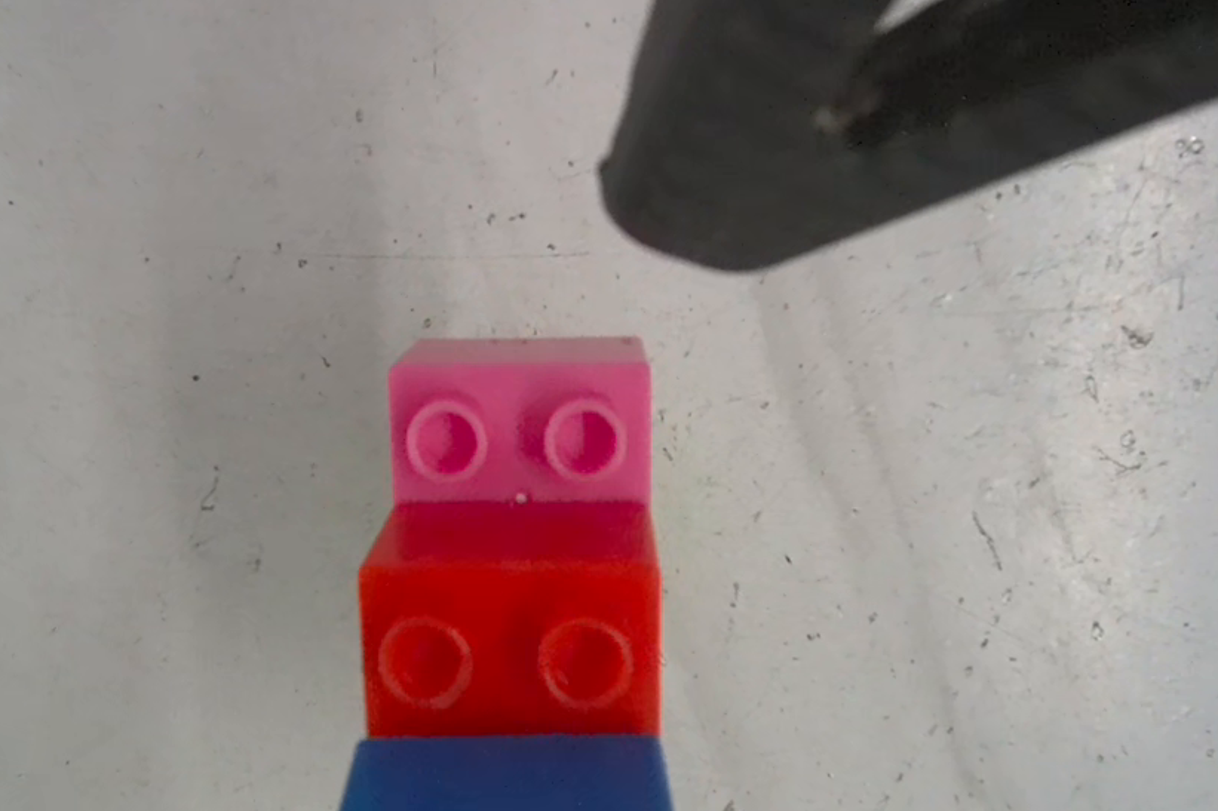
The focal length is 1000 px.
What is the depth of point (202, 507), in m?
0.216
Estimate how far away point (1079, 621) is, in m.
0.212
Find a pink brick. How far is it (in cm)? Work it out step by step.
Pixel: (518, 417)
Opposite edges: (392, 421), (650, 421)
Apparent size = 650 - 392 = 258 px
True size ~ 2.8 cm
Depth = focal length * true size / apparent size = 1000 * 2.8 / 258 = 10.9 cm
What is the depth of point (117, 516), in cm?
21.7
